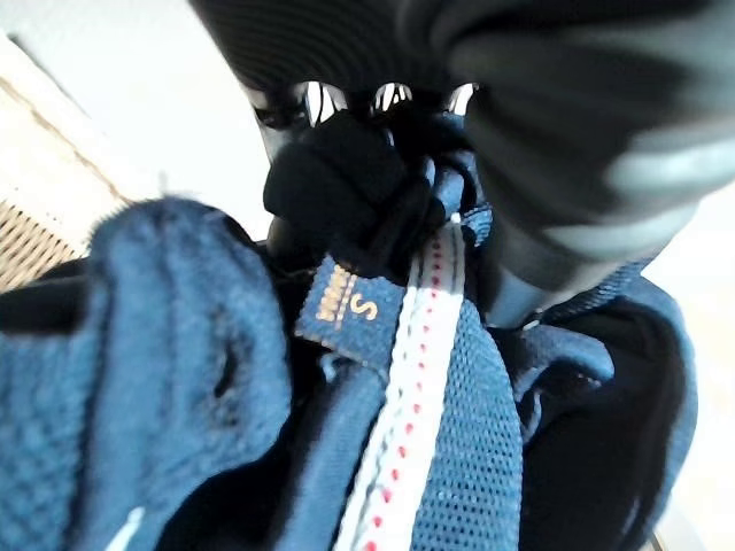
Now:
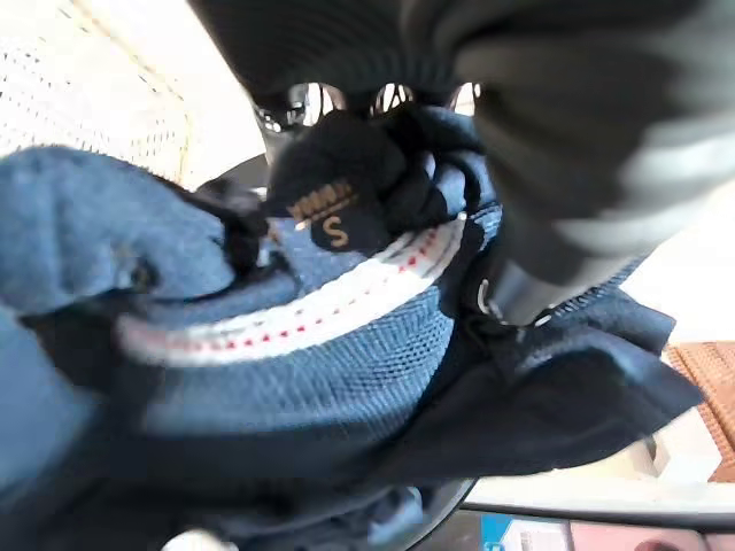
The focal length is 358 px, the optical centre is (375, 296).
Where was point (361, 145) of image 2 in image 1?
moved
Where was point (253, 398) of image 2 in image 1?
out of view
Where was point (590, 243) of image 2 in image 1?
on the gripper
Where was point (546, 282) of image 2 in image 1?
on the gripper
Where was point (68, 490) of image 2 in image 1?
out of view
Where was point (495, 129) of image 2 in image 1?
on the gripper
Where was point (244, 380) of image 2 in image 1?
out of view
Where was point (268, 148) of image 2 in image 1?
on the gripper
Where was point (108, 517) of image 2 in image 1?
out of view
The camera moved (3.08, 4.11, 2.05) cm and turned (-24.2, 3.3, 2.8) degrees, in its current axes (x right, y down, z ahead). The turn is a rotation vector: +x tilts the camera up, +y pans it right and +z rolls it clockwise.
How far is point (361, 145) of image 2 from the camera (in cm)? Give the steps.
Match in image 1: it moved, so can't triangulate
Depth by eye ≈ 8.8 cm
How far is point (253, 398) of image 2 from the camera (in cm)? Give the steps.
Match in image 1: out of view, so can't triangulate
Depth by eye ≈ 7.9 cm
